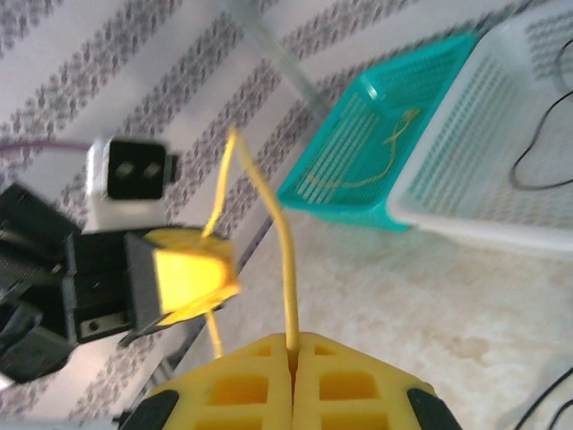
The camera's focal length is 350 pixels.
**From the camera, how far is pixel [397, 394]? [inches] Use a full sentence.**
The range from the camera to pixel [397, 394] is 2.4in.

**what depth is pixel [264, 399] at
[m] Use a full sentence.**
From the viewpoint of this photo, pixel [264, 399] is 0.068m away.

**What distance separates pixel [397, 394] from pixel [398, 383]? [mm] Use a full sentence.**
Measured point to point, pixel [397, 394] and pixel [398, 383] are 4mm apart.

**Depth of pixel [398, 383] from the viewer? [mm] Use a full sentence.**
Along the camera's viewing axis, pixel [398, 383] is 65mm out.

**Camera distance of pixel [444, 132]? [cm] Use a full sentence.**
Pixel [444, 132] lies at roughly 46.0cm from the camera.

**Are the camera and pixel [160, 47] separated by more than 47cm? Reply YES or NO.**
YES

